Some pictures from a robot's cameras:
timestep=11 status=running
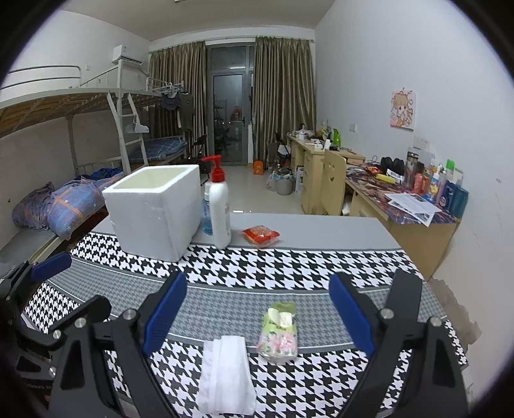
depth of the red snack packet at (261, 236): 17 inches.
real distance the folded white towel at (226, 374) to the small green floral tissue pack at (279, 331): 4 inches.
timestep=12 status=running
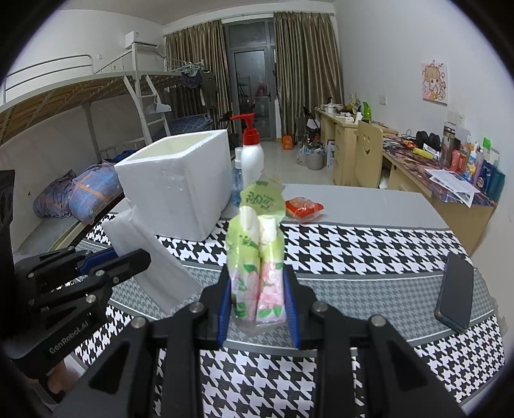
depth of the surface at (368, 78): 67 inches.
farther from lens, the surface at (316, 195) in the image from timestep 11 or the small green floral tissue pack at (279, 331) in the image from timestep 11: The surface at (316, 195) in the image from timestep 11.
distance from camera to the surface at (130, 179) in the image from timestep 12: 12 inches.
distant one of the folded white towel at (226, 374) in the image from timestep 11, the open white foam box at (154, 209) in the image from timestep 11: The open white foam box.
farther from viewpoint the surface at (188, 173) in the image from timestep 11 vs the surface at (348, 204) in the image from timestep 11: The surface at (348, 204) in the image from timestep 11.
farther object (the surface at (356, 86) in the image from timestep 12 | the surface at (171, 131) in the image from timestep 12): The surface at (171, 131) in the image from timestep 12.
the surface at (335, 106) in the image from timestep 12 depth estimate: 91 inches.
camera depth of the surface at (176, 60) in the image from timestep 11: 107 inches.
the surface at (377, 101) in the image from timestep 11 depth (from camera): 51 inches.
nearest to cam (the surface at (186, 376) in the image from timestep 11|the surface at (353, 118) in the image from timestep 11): The surface at (186, 376) in the image from timestep 11.
